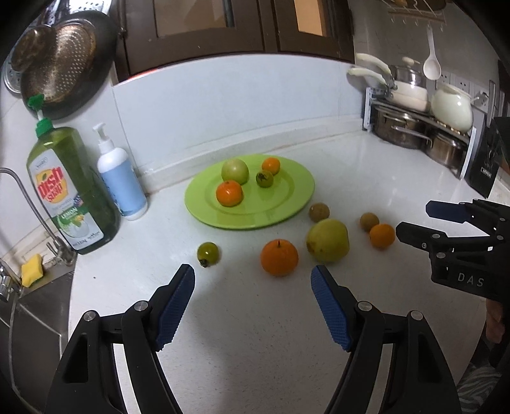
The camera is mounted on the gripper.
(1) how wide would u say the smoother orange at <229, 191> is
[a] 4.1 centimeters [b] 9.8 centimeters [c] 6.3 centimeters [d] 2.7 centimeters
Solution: a
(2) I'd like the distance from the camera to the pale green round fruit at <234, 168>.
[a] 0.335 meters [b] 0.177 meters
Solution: a
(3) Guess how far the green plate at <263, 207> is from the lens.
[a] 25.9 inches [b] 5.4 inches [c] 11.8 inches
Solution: c
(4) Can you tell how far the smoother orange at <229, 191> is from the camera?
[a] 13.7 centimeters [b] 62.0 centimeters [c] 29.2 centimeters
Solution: c
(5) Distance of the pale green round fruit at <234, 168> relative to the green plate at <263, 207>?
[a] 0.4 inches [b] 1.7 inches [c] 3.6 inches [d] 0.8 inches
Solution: c
